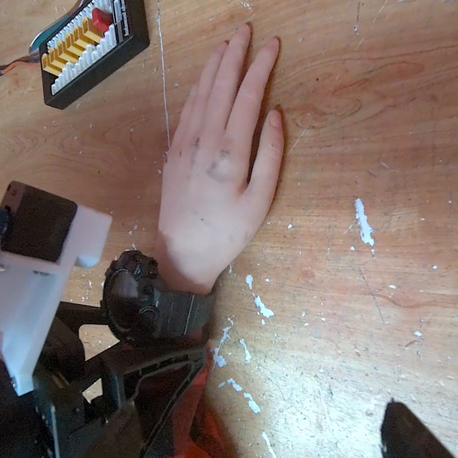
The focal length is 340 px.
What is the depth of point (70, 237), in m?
0.160
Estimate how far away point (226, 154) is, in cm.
23.0
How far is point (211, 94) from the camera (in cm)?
24.7
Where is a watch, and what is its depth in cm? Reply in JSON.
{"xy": [144, 302], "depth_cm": 21.4}
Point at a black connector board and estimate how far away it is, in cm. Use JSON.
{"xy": [94, 38], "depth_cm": 32.2}
